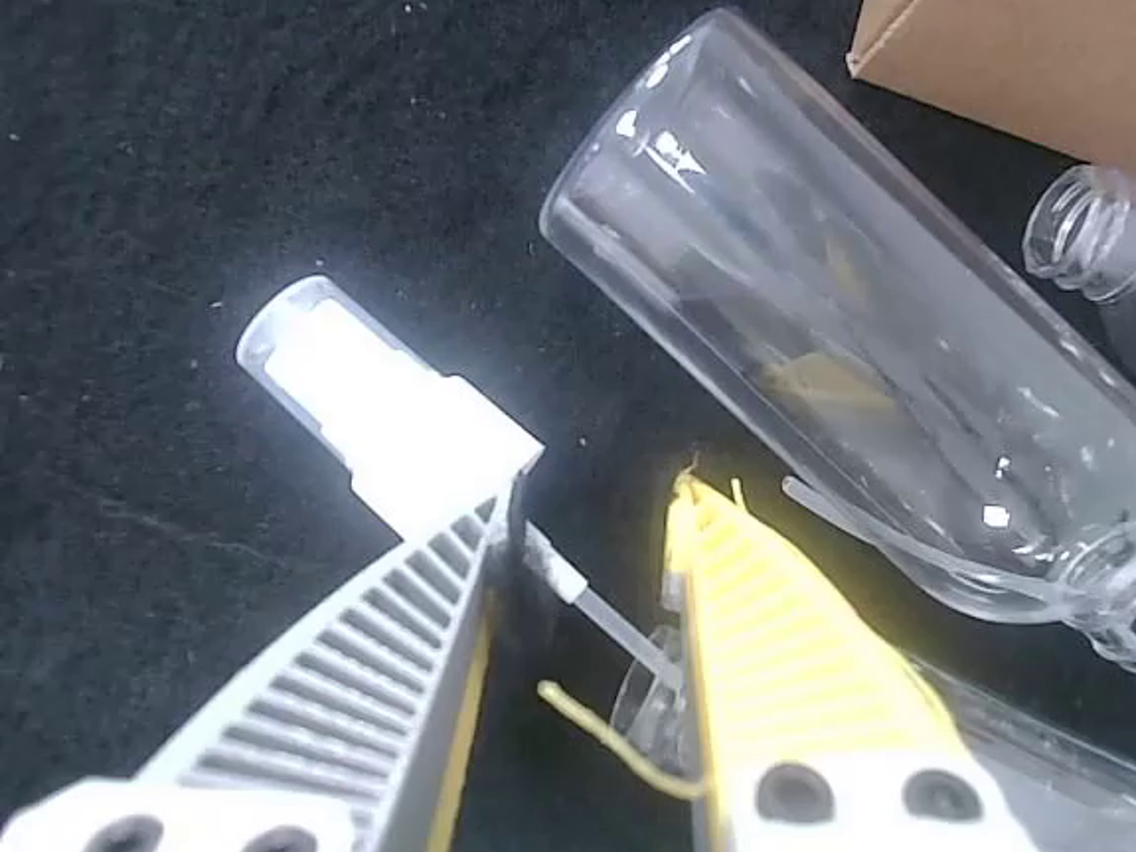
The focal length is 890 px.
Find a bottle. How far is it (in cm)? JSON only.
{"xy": [850, 317], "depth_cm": 12.3}
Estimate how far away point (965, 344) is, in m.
0.123
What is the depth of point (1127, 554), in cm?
12.0
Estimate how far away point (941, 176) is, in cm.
16.3
